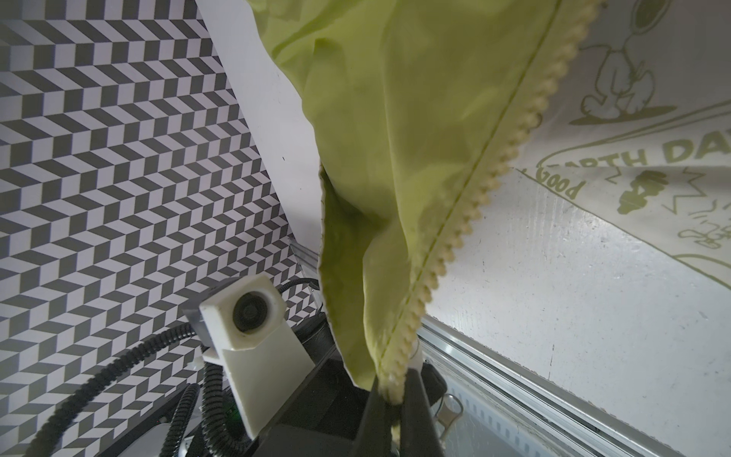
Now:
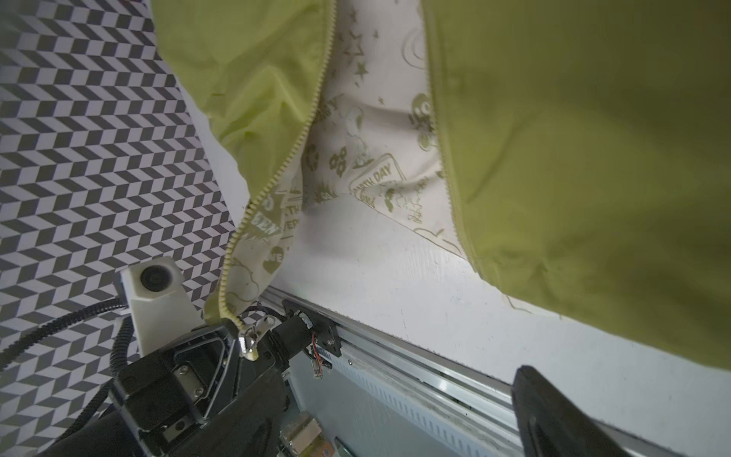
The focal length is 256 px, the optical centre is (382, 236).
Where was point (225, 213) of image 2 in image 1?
[256, 161]
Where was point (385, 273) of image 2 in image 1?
[541, 293]
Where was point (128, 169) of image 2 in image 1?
[137, 103]
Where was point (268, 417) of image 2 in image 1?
on the gripper
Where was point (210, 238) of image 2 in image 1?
[243, 190]
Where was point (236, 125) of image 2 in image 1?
[309, 24]
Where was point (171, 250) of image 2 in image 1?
[202, 205]
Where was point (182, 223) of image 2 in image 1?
[209, 172]
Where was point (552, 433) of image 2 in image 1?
on the gripper
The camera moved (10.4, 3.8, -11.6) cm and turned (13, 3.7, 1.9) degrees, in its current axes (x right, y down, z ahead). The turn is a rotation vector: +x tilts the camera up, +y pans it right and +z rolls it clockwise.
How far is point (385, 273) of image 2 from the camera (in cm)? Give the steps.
In image 1: (541, 293)
Lens distortion: small
With the camera's turn undone = (541, 293) rotated by (-13, -3.7, -1.9) degrees = (533, 349)
Disparity in x = 533 − 385 = 148 px
Pixels from centre = 533 − 382 = 151 px
Depth = (focal length × move right − pixels from centre × move ahead) / disparity = (256 × 10.4 − 151 × (-11.6)) / 148 = (2662.4 − (-1751.6)) / 148 = 4414 / 148 = 29.8 cm
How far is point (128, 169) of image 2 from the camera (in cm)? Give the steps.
In image 1: (137, 103)
Lens distortion: small, but non-square pixels can throw off triangulation
Depth ≈ 55.9 cm
